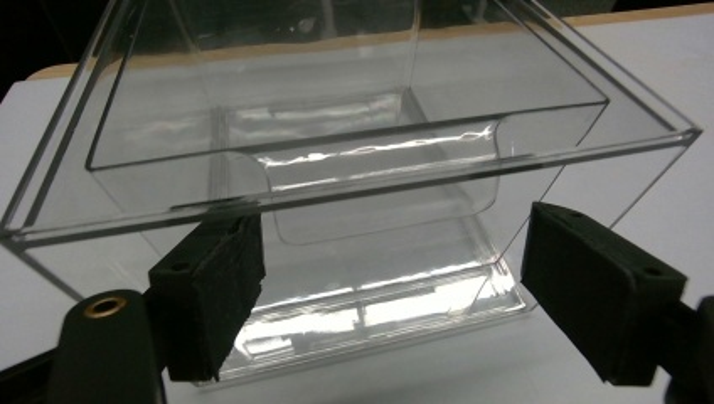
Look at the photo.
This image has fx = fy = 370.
Operator: Can you tell how far the surface at (x=531, y=313) is from the camera? Answer in a sentence.
Robot: The camera is 0.176m from the surface at (x=531, y=313).
Operator: Can you tell me which is farther away, the surface at (x=660, y=122) or the surface at (x=342, y=51)? Answer in a sentence.
Robot: The farther one is the surface at (x=342, y=51).
Operator: In this image, which is closer: the surface at (x=467, y=327) or the surface at (x=357, y=100)? Answer in a sentence.
Robot: I'd say the surface at (x=467, y=327).
Operator: How far off is the surface at (x=223, y=59) from whoever took this picture? Answer in a sentence.
Robot: It's about 0.241m away.
Operator: Please tell me the depth of the surface at (x=376, y=100) as seen from the camera. Answer in a sentence.
Robot: It's roughly 0.271m from the lens.
Operator: How far off is the surface at (x=376, y=100) from the surface at (x=660, y=122)? Tell me briefly.
Robot: Roughly 0.196m in a straight line.
